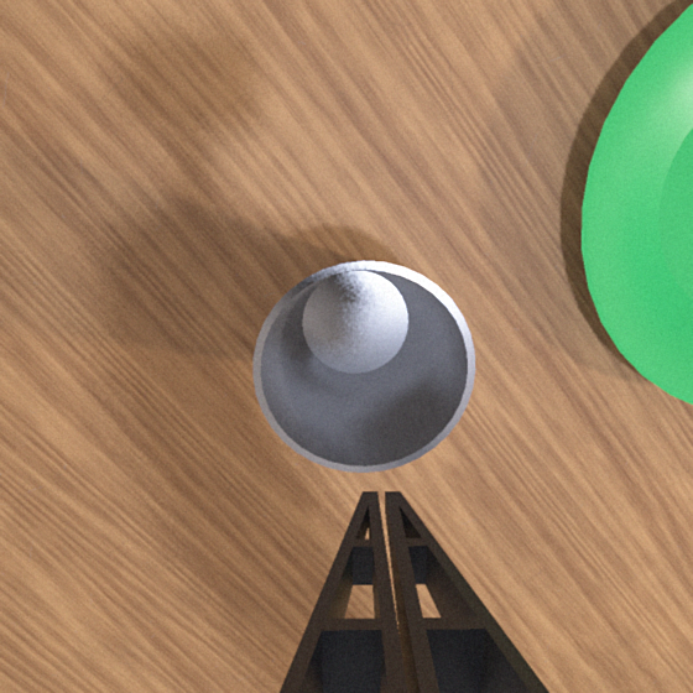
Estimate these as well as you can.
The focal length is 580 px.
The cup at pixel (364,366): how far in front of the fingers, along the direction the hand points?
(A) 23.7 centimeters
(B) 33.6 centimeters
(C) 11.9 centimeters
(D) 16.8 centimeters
D
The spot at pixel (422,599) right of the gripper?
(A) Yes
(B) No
A
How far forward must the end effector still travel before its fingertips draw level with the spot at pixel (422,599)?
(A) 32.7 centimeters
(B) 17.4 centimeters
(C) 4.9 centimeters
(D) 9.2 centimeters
B
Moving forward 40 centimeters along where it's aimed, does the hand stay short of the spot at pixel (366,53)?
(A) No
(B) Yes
A
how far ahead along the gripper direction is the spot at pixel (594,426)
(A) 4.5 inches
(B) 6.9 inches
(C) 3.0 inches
B
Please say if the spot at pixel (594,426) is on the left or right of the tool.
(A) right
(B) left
A
